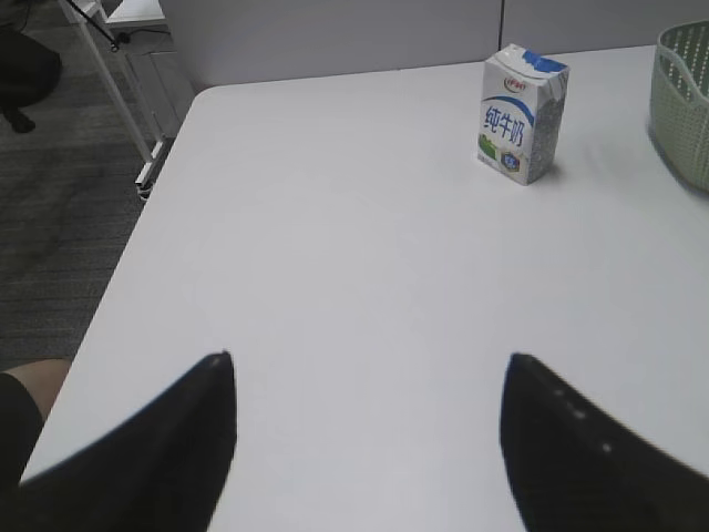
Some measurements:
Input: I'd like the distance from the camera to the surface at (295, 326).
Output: About 41.6 cm.
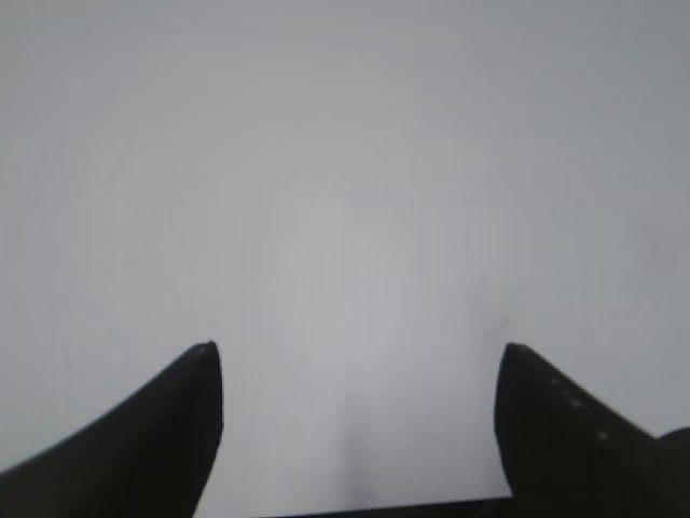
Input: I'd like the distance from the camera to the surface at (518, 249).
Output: About 30.5 cm.
